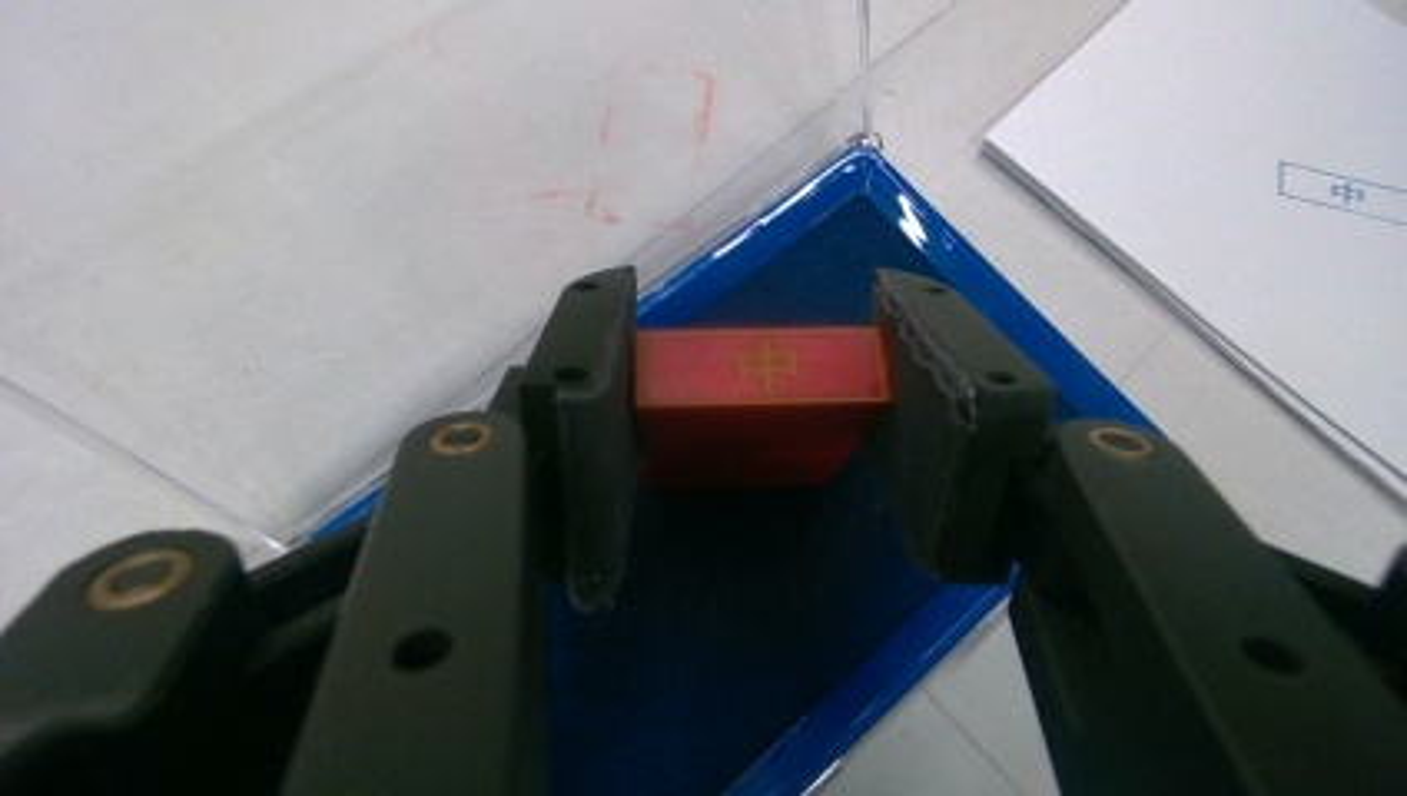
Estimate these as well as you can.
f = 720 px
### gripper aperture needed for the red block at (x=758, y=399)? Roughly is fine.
0.04 m

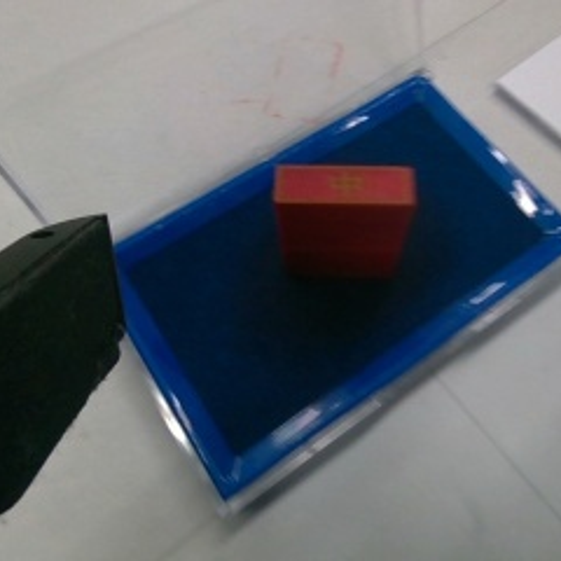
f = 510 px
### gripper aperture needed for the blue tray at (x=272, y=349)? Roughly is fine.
0.08 m

